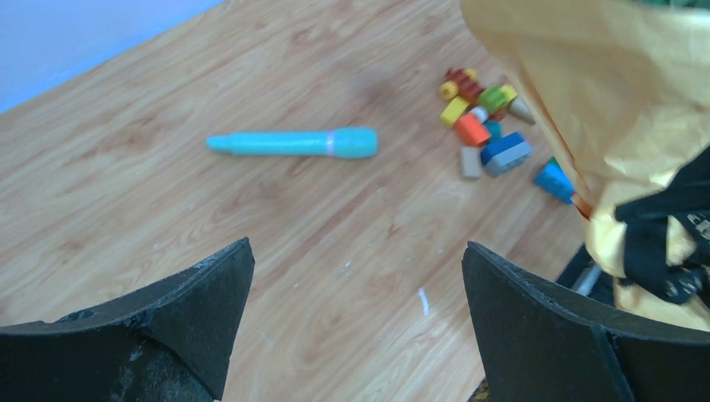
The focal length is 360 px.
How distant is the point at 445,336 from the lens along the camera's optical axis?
442mm

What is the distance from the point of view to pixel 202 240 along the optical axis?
460 mm

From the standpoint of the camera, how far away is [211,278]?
0.105m

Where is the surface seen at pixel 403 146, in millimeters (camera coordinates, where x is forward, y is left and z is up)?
(549, -63, 88)

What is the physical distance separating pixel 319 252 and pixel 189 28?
44.6 centimetres

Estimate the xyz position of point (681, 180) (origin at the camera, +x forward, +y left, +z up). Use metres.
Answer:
(0.240, -0.215, 0.016)

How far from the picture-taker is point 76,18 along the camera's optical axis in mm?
498

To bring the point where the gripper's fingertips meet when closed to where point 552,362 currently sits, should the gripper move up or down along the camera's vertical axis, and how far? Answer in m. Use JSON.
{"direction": "down", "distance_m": 0.018}

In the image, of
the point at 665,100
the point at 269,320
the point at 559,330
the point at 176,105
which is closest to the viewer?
the point at 559,330

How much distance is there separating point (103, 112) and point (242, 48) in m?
0.231

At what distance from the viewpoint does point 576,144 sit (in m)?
0.244

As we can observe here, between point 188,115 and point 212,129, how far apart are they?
44 mm

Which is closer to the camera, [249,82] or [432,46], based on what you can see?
[249,82]

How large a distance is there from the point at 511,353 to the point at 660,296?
0.229 meters

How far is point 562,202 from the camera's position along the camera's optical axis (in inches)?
21.16

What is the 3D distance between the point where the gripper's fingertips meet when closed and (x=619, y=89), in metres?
0.173

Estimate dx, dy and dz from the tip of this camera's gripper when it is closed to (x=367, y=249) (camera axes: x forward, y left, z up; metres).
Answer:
(0.328, -0.009, -0.042)

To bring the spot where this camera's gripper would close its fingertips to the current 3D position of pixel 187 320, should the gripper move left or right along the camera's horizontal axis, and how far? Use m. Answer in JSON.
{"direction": "left", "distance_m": 0.042}

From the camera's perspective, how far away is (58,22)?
486 millimetres

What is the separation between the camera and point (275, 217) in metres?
0.483

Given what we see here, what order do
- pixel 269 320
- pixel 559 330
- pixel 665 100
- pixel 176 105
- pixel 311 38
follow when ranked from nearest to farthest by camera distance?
pixel 559 330 → pixel 665 100 → pixel 269 320 → pixel 176 105 → pixel 311 38

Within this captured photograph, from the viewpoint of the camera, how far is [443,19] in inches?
26.54

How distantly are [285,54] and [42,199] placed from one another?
0.399 metres

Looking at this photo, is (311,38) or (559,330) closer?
(559,330)

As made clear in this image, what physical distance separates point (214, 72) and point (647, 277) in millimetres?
598

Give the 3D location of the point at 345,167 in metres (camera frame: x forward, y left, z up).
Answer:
(0.523, 0.023, 0.053)

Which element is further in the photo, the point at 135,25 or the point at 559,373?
the point at 135,25
